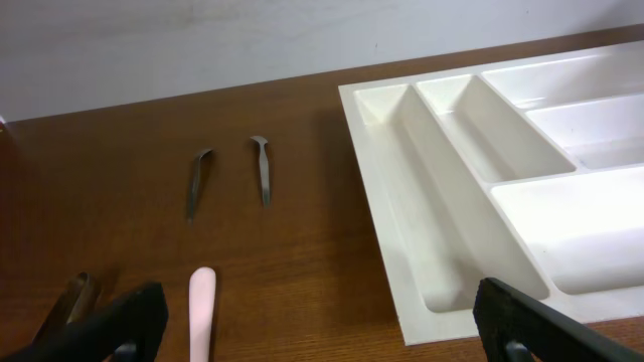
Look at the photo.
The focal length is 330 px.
Q1. To close up the packing gap between the gripper and the pink handle at (202, 280), which direction should the pink handle at (202, 280) be pushed, as seen from the camera, right or left?
A1. right

Q2. Should a person facing the camera turn left to look at the pink handle at (202, 280)?
A2. no

Q3. Turn this picture through a full turn: is the tray at (499, 144) then on the right or left of it?
A3. right

